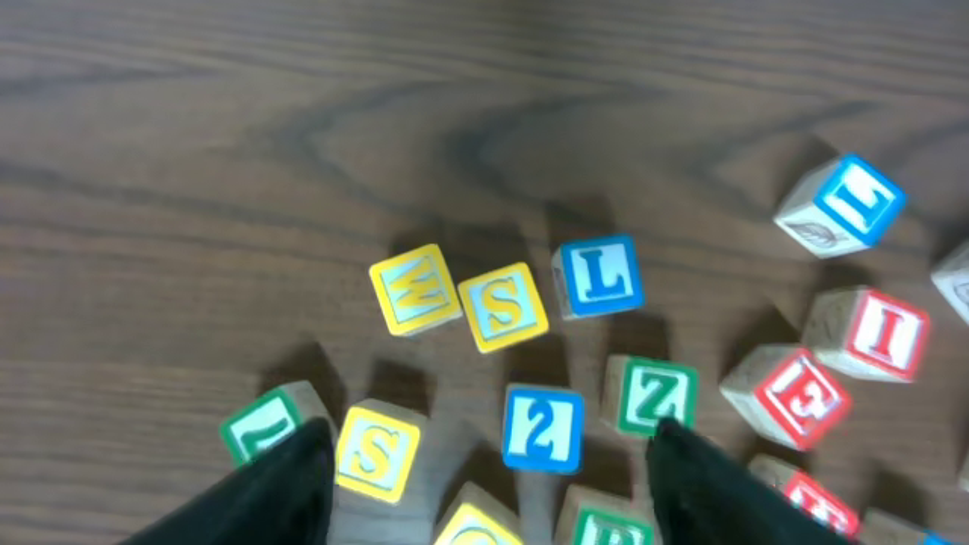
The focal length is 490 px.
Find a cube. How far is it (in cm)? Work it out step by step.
Position in the image: (842, 206)
Opposite edges: (803, 179), (879, 239)
Span in the image = √((879 − 803)² + (239 − 179)²) = 97 px
Actual span ≈ 4.2 cm
Distance from the camera = focal length × actual span ÷ span in the image = 490 × 4.2 ÷ 97 = 21.2 cm
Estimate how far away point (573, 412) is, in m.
0.19
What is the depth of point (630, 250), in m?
0.20
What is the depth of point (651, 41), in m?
0.25
